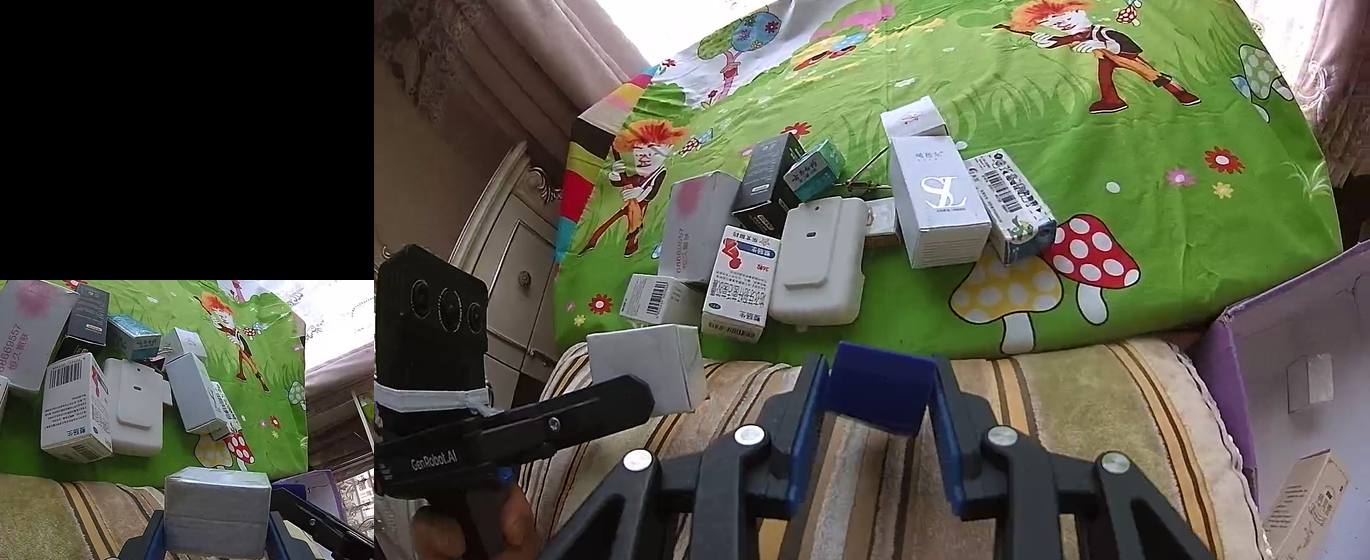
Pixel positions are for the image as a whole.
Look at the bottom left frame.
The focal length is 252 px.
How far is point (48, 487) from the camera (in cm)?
12.7
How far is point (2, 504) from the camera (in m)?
0.092
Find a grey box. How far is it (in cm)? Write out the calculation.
Location: (218, 515)
Edge pixels: (164, 508), (268, 518)
Size in the image = √((268 - 164)² + (518 - 508)²) = 104 px
Actual size ≈ 4.4 cm
Distance = focal length · actual size / size in the image = 252 · 4.4 / 104 = 10.7 cm
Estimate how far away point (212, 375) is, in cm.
36.9
